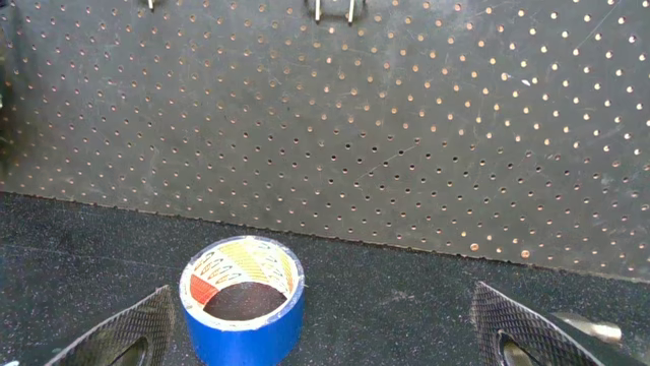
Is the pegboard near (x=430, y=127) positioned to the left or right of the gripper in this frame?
right

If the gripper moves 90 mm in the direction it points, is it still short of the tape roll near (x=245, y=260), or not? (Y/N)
Y.

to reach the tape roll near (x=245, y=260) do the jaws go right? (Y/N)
N.

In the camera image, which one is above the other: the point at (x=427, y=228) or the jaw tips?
The point at (x=427, y=228).

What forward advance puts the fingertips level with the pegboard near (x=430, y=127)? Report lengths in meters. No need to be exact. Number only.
0.22

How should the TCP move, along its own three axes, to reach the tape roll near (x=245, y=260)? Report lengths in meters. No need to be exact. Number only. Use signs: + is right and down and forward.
[-0.07, 0.12, 0.15]

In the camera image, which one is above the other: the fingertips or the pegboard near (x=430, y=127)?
The pegboard near (x=430, y=127).

